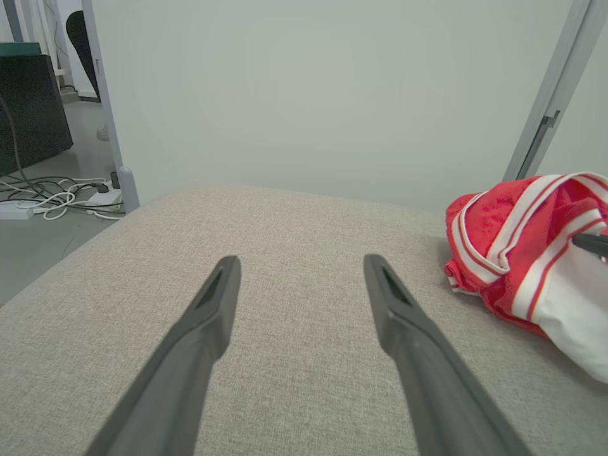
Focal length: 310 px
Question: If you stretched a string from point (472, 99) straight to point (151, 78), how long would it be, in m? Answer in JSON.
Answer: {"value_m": 0.718}

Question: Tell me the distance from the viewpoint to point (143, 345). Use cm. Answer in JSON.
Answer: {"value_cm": 22.5}

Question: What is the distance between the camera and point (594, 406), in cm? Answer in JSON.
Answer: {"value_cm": 19.4}

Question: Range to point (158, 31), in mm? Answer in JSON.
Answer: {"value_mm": 686}

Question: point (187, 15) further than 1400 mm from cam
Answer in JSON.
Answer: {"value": false}

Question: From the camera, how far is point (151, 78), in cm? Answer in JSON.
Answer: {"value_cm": 74.0}

